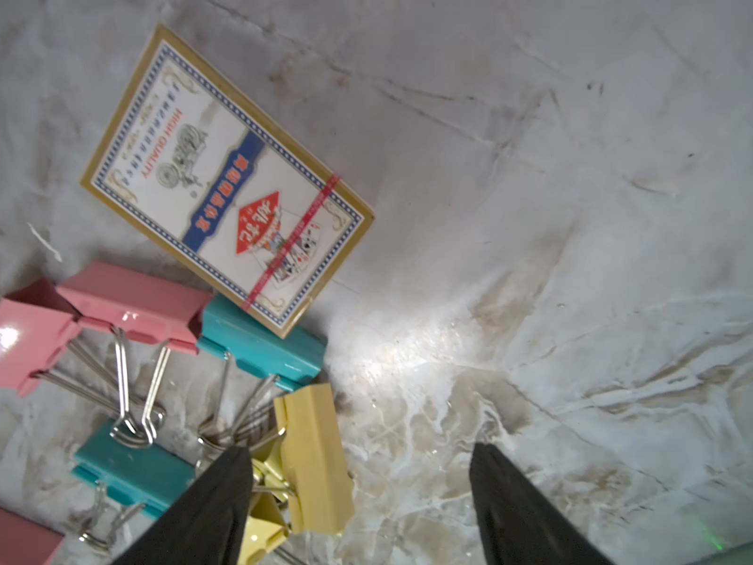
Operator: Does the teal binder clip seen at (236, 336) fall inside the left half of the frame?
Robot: yes
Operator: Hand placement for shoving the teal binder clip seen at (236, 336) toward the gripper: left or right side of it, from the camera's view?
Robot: left
